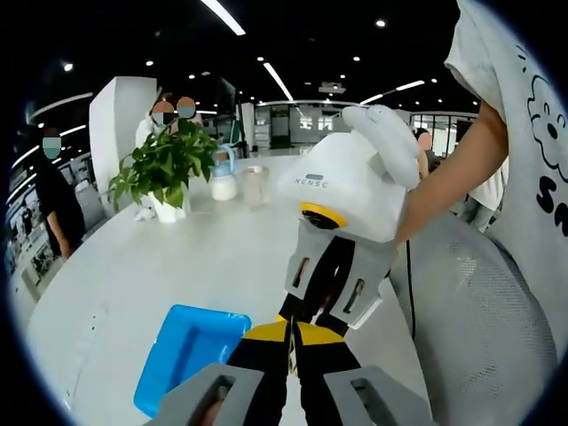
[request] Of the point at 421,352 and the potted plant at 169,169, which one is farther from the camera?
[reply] The potted plant at 169,169
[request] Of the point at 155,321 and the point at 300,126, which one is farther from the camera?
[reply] The point at 300,126
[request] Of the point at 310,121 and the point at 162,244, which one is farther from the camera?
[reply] The point at 310,121
